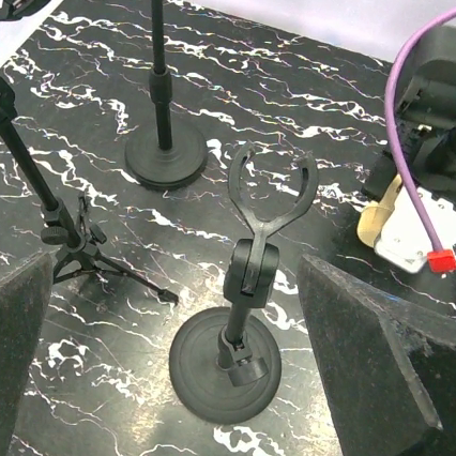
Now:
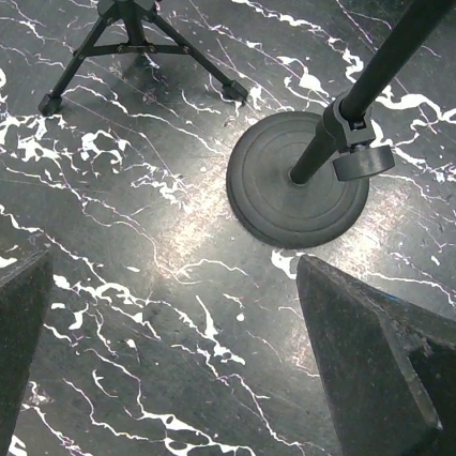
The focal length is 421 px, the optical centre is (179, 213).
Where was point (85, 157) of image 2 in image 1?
[52, 365]
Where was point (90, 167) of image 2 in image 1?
[56, 373]
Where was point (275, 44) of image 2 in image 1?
[195, 254]
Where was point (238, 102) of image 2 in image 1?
[171, 303]
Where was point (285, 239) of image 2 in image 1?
[221, 418]
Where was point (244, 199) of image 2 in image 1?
[184, 387]
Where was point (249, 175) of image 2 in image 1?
[186, 366]
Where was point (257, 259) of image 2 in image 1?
[202, 438]
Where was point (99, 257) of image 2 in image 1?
[67, 455]
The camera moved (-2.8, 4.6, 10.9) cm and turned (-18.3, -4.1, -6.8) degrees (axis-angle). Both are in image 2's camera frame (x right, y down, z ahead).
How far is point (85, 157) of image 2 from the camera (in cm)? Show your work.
Match in image 1: (52, 365)
Lens distortion: small
Corrected for the turn = (52, 365) rotated by (18.3, 4.1, 6.8) degrees = (82, 210)
Disparity in y = 210 - 157 = 53 px
Pixels from centre = 210 - 213 = -3 px
Depth = (focal length × move down - pixels from centre × move ahead) / disparity = (421 × 4.6 - (-3) × 10.9) / 53 = (1936.6 - (-32.7)) / 53 = 1969.3 / 53 = 37.2 cm
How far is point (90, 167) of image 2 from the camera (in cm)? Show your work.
Match in image 1: (56, 373)
Lens distortion: small
Corrected for the turn = (56, 373) rotated by (18.3, 4.1, 6.8) degrees = (86, 218)
Disparity in y = 218 - 167 = 51 px
Pixels from centre = 218 - 213 = 5 px
Depth = (focal length × move down - pixels from centre × move ahead) / disparity = (421 × 4.6 - 5 × 10.9) / 51 = (1936.6 - 54.5) / 51 = 1882.1 / 51 = 36.9 cm
